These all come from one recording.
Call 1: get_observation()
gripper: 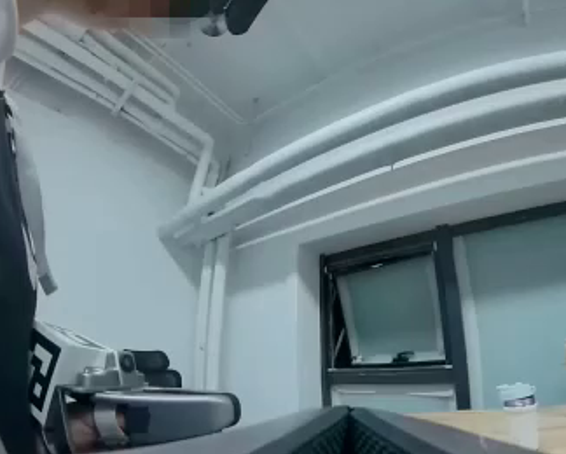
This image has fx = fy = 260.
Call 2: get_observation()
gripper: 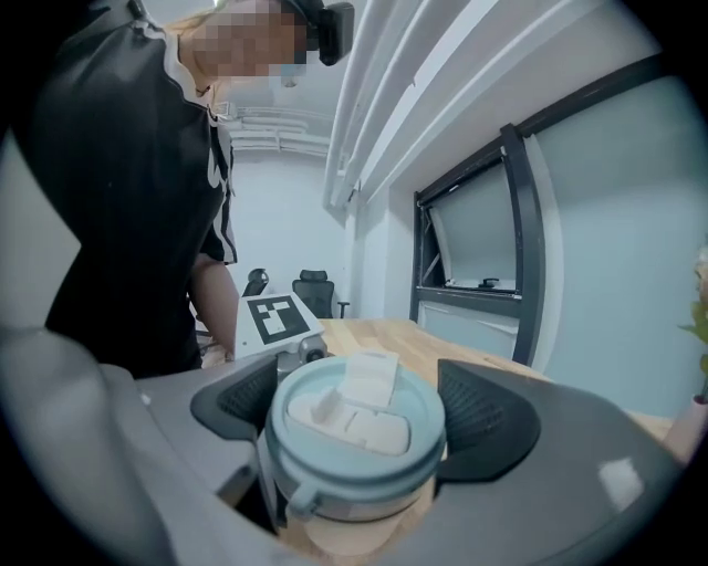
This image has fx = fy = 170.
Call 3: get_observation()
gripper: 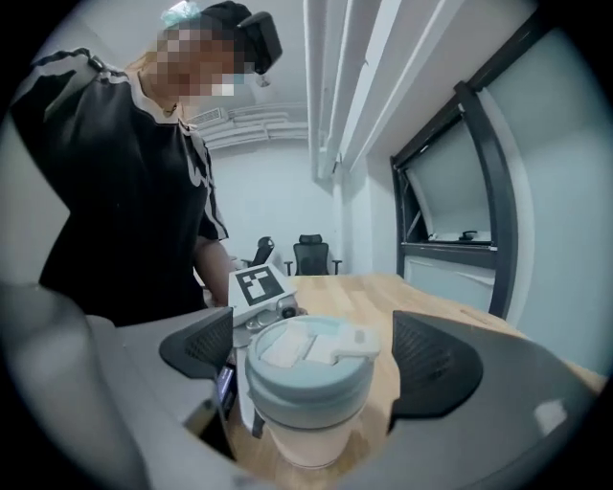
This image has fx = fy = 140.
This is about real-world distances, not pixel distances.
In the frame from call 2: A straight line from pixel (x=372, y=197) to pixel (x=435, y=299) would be 133.1 centimeters long.
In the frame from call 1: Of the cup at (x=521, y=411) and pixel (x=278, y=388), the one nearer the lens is the cup at (x=521, y=411).
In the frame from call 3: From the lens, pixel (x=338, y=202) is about 182.8 centimeters away.
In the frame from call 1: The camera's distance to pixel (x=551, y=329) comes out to 85.3 centimeters.
